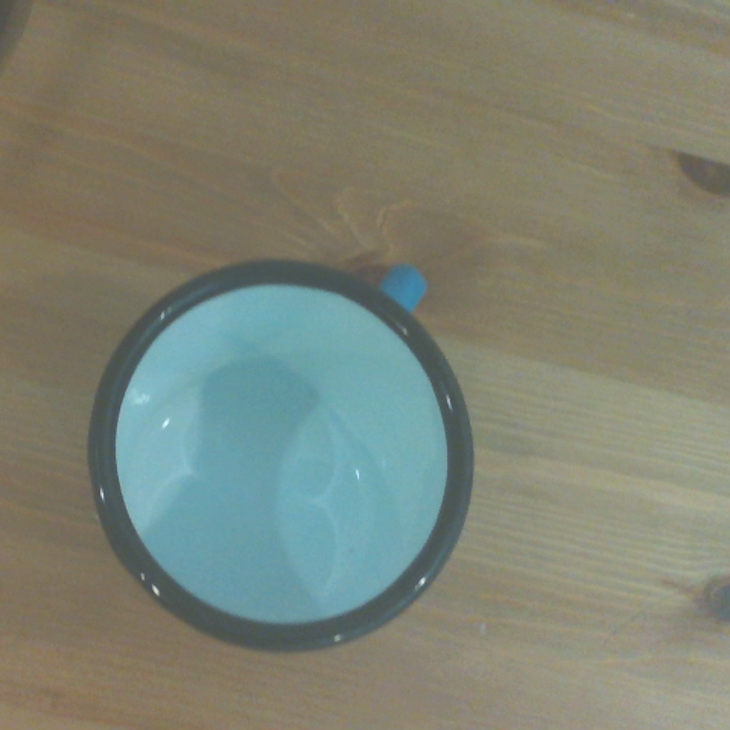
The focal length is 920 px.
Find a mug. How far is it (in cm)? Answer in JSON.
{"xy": [283, 452], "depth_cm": 29.4}
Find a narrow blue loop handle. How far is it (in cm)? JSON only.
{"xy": [405, 282], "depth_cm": 29.9}
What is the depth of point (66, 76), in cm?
32.2
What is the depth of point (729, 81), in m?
0.353
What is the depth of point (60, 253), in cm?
30.5
